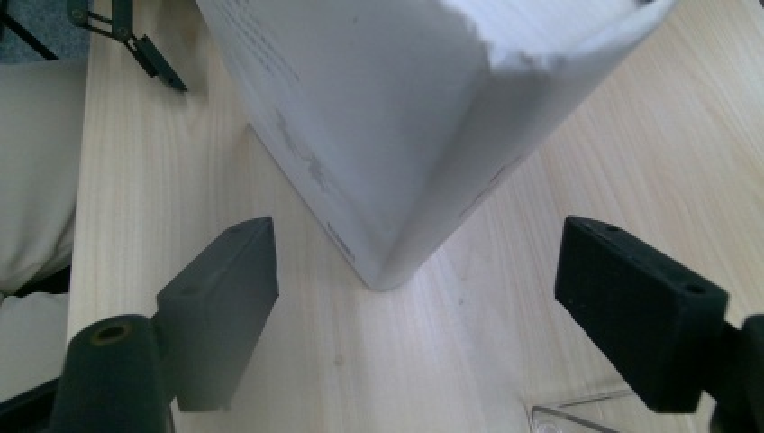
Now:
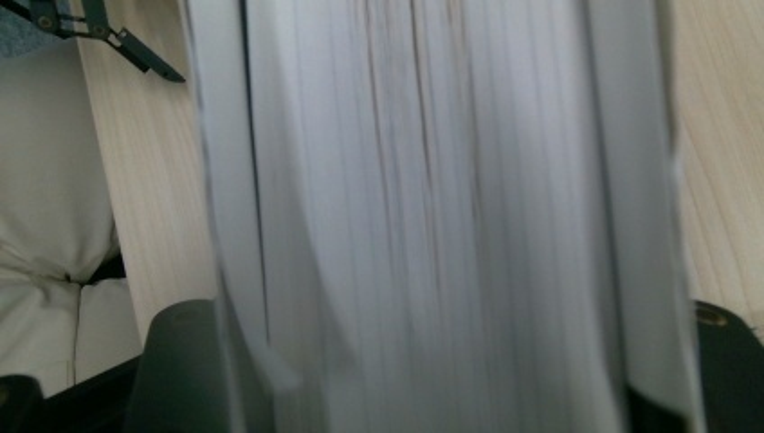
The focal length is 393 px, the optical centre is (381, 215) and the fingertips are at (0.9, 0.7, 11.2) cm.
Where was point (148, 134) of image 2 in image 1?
[134, 134]
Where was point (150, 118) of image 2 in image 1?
[140, 120]
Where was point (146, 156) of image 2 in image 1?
[127, 151]
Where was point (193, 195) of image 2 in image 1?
[164, 193]
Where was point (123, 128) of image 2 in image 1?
[111, 125]
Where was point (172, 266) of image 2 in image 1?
[125, 262]
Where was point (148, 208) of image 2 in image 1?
[115, 198]
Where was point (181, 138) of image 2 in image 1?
[165, 141]
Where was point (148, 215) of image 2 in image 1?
[113, 205]
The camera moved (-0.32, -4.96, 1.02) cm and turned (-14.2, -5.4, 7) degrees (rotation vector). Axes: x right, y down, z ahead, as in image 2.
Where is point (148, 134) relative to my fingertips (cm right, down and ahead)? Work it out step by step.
In image 1: (134, 134)
Lens distortion: small
With the camera's turn undone = (134, 134) rotated by (14.2, 5.4, -7) degrees = (153, 63)
Parallax in y = 63 − 134 = -71 px
Pixels from centre = 63 − 215 = -152 px
Depth = (focal length × move down − pixels from centre × move ahead) / parallax = (393 × (-4.96) − (-152) × 1.02) / (-71) = (-1949.28 − (-155.04)) / (-71) = -1794.24 / (-71) = 25.3 cm
Right of the camera ≈ -15.1 cm
Down from the camera ≈ -5.3 cm
Offset = (right, down, depth) − fingertips = (-15.1, -5.3, 25.3) − (0.9, 0.7, 11.2) = (-16.0, -6.0, 14.1) cm
Between the fingers? no
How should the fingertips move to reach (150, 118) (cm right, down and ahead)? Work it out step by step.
In image 1: (140, 120)
Lens distortion: small
With the camera's turn undone = (140, 120) rotated by (14.2, 5.4, -7) degrees = (155, 47)
Parallax in y = 47 − 118 = -71 px
Pixels from centre = 47 − 215 = -168 px
Depth = (focal length × move down − pixels from centre × move ahead) / parallax = (393 × (-4.96) − (-168) × 1.02) / (-71) = (-1949.28 − (-171.36)) / (-71) = -1777.92 / (-71) = 25.0 cm
Right of the camera ≈ -14.8 cm
Down from the camera ≈ -6.3 cm
Offset = (right, down, depth) − fingertips = (-14.8, -6.3, 25.0) − (0.9, 0.7, 11.2) = (-15.7, -7.0, 13.8) cm
Between the fingers? no
